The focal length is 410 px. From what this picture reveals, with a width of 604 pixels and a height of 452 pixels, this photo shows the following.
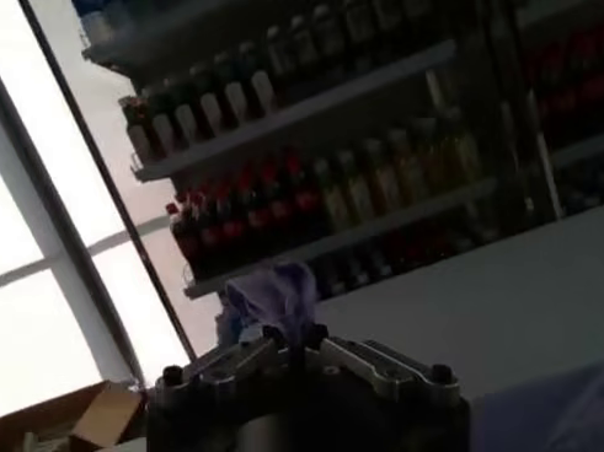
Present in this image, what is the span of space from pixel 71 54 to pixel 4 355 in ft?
5.378

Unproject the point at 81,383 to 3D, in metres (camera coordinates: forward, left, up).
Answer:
(2.074, 1.188, -0.853)

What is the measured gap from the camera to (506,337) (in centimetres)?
40.9

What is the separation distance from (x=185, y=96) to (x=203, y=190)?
28.5 cm

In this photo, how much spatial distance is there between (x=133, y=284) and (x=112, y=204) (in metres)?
0.399

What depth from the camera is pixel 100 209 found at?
5.841ft

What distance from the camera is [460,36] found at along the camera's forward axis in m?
1.030

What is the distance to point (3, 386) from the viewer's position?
6.764ft

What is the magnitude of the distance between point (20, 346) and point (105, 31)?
1778mm

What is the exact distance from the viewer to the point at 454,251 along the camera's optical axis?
1178 mm

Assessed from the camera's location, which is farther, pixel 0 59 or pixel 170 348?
pixel 170 348

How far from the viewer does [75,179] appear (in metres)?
1.740

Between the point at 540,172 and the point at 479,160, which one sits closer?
the point at 540,172

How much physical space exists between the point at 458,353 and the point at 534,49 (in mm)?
1237

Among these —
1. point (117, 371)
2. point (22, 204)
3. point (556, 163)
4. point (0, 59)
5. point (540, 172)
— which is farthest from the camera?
point (117, 371)

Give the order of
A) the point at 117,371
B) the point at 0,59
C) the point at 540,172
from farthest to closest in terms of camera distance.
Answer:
the point at 117,371, the point at 0,59, the point at 540,172

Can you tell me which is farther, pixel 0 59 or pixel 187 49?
pixel 0 59

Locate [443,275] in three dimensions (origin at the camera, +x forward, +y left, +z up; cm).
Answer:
(56.1, -18.9, -6.7)

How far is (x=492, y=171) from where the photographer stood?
1.102m

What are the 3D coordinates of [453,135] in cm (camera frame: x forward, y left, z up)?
(110.3, -39.4, 23.6)

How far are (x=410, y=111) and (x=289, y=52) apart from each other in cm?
53.5

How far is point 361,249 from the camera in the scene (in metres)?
1.374

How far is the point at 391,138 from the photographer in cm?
111.2
